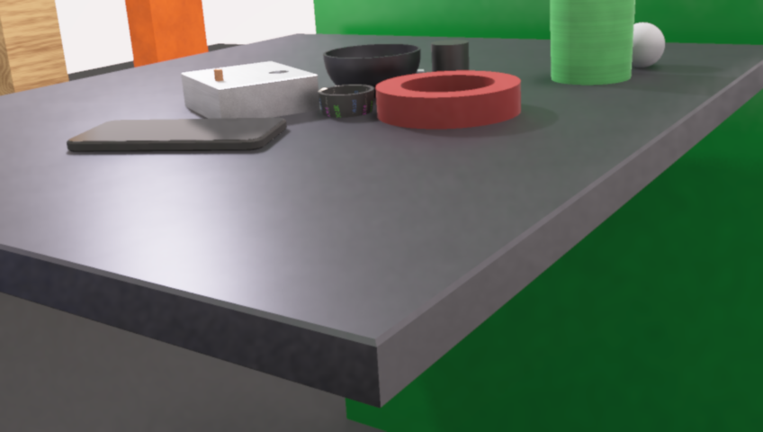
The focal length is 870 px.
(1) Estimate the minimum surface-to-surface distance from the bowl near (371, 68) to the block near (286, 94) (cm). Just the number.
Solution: 3
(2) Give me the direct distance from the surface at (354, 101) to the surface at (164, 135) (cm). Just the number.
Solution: 16
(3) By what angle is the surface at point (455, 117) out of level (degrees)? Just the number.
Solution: 90
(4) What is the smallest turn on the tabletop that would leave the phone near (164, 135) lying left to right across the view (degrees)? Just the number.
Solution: 11
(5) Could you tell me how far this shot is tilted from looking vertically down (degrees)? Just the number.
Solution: 71
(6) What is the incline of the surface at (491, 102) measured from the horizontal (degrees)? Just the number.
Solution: 90
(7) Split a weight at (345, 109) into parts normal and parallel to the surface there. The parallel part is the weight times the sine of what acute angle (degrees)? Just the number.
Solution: 81
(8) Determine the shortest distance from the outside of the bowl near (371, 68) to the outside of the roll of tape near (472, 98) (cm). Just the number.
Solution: 2
